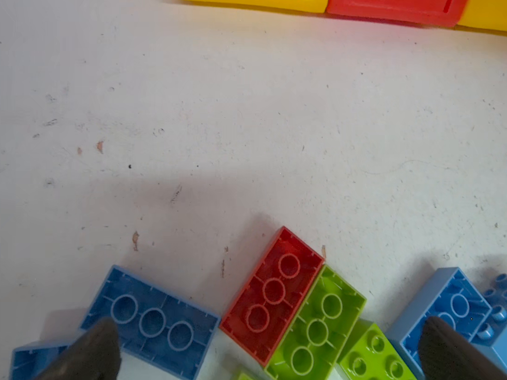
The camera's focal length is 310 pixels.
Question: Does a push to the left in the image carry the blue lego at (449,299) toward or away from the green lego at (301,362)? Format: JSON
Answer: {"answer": "toward"}

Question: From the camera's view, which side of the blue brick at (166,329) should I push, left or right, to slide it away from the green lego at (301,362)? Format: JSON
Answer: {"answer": "right"}

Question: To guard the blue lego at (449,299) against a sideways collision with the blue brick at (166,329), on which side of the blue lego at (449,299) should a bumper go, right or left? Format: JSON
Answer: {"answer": "left"}

